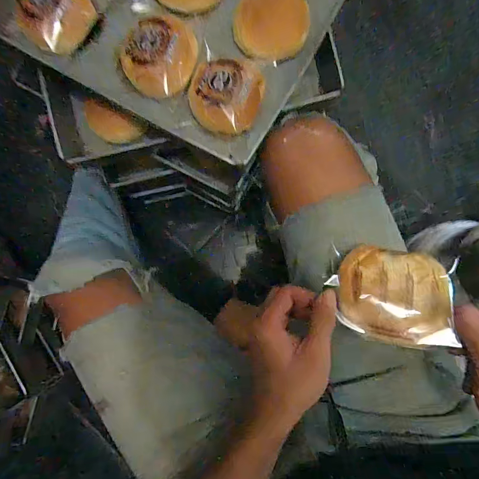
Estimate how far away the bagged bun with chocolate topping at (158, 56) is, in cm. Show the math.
Edges: (158, 15), (158, 99)
Physical span ≈ 11.1 cm
Span in pixels = 99 - 15 = 84 px
Focal length ≈ 330 px
Distance from the camera = focal length × physical span / span in pixels = 330 × 11.1 / 84 = 43.6 cm
